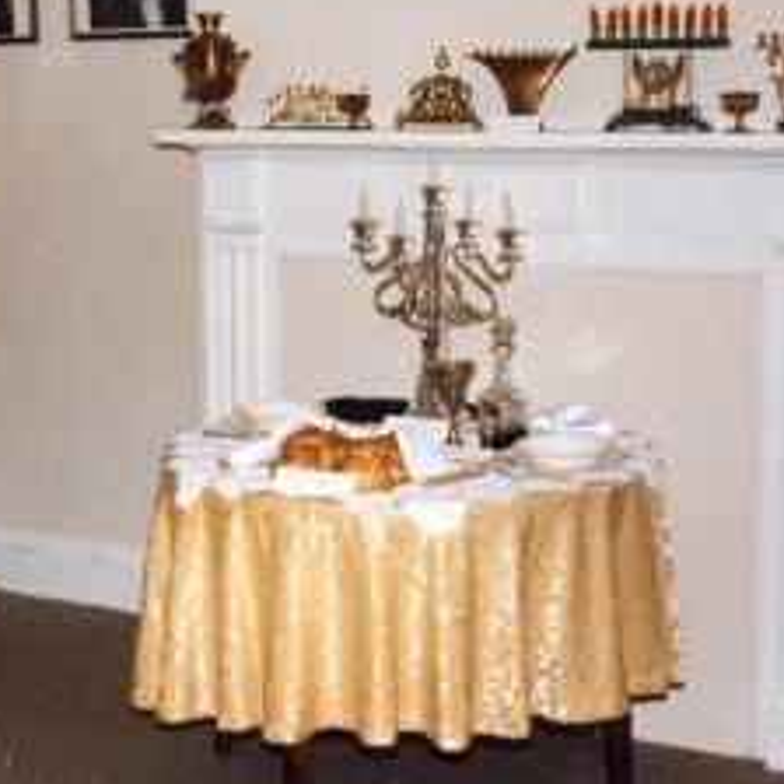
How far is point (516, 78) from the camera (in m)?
4.562
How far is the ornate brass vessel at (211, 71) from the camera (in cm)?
494.5
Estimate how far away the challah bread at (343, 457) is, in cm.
380.5
